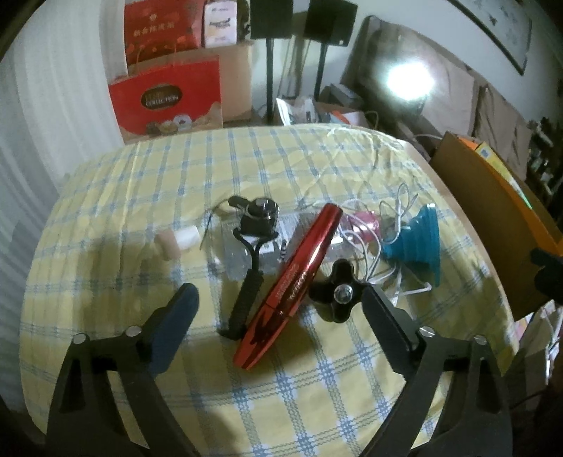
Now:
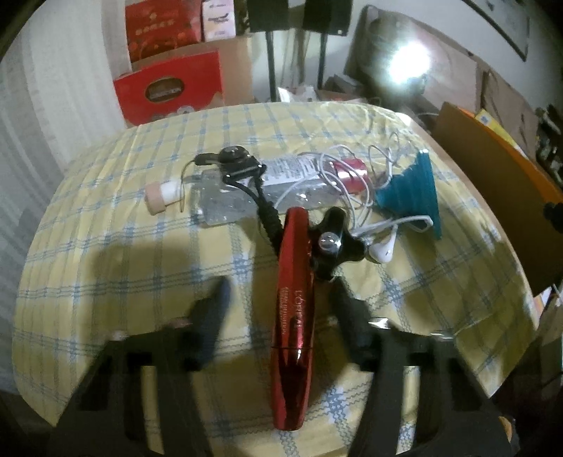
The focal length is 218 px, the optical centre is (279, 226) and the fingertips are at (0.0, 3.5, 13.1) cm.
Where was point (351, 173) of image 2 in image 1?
[363, 227]
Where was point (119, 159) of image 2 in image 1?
[119, 184]
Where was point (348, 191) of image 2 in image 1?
[361, 244]
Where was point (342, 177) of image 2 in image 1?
[355, 231]
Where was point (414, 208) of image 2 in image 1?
[417, 258]
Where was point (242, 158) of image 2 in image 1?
[271, 214]
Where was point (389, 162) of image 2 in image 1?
[398, 216]
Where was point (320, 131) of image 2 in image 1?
[328, 166]
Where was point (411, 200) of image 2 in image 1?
[415, 251]
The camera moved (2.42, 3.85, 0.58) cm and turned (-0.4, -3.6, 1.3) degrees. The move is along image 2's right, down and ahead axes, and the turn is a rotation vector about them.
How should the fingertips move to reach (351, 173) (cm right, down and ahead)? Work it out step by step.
In image 1: (363, 227)
Lens distortion: too large to triangulate
Depth by eye ≈ 15.0 cm
Right of the camera ≈ 5.2 cm
Down from the camera ≈ -3.9 cm
Offset = (right, down, depth) - fingertips = (5.2, -3.9, 15.0) - (0.0, 3.5, 13.1) = (5.2, -7.4, 1.9) cm
Would closing now pinch that exact spot? no
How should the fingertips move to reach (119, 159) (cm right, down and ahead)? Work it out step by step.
In image 1: (119, 184)
Lens distortion: too large to triangulate
Depth by eye ≈ 21.2 cm
Right of the camera ≈ -20.6 cm
Down from the camera ≈ -8.6 cm
Offset = (right, down, depth) - fingertips = (-20.6, -8.6, 21.2) - (0.0, 3.5, 13.1) = (-20.6, -12.1, 8.1) cm
Would closing now pinch that exact spot? no
